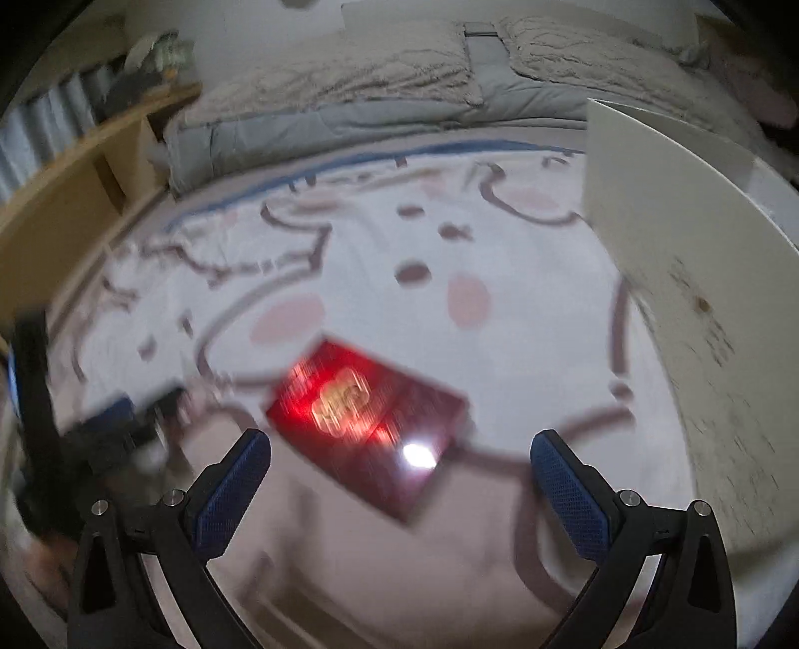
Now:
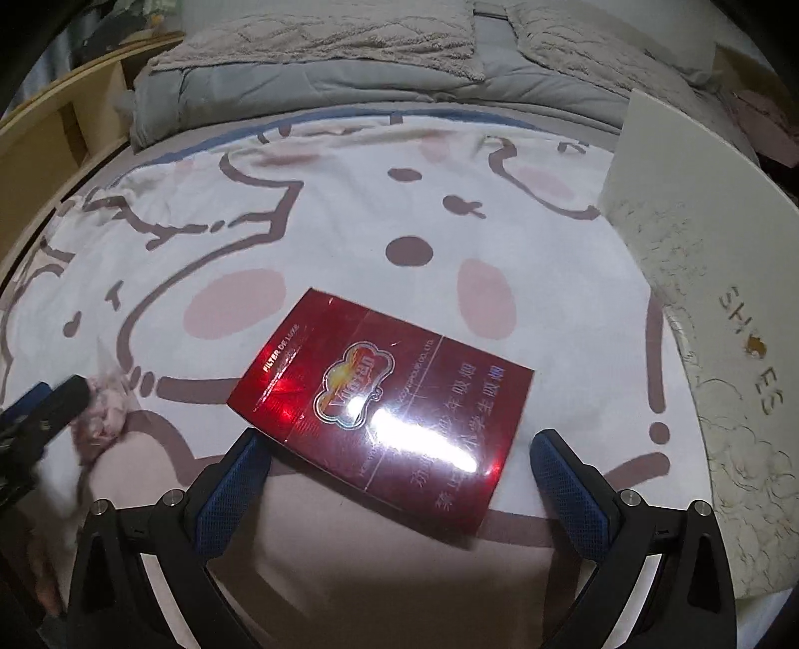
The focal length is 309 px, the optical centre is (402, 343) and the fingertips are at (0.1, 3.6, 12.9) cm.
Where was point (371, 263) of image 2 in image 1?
[384, 286]
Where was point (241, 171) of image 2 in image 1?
[280, 220]
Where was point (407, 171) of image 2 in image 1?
[411, 208]
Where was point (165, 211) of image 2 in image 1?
[220, 256]
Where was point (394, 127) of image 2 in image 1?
[399, 170]
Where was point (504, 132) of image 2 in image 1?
[494, 157]
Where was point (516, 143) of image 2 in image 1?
[504, 167]
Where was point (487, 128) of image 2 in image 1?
[479, 157]
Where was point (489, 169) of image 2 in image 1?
[479, 196]
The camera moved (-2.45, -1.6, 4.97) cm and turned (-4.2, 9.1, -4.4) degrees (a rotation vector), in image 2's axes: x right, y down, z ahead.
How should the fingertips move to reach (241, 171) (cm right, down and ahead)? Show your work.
In image 1: (280, 220)
Lens distortion: too large to triangulate
Depth ≈ 21.5 cm
Right of the camera ≈ -14.1 cm
Down from the camera ≈ -15.2 cm
Offset = (right, down, depth) − fingertips = (-14.1, -15.2, 21.5) − (0.1, 3.6, 12.9) = (-14.2, -18.8, 8.6) cm
Between the fingers? no
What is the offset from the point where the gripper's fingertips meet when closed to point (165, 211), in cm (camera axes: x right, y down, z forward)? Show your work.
In image 1: (220, 256)
Lens distortion: too large to triangulate
Depth ≈ 19.4 cm
Right of the camera ≈ -20.9 cm
Down from the camera ≈ -11.6 cm
Offset = (right, down, depth) − fingertips = (-20.9, -11.6, 19.4) − (0.1, 3.6, 12.9) = (-21.0, -15.2, 6.5) cm
Between the fingers? no
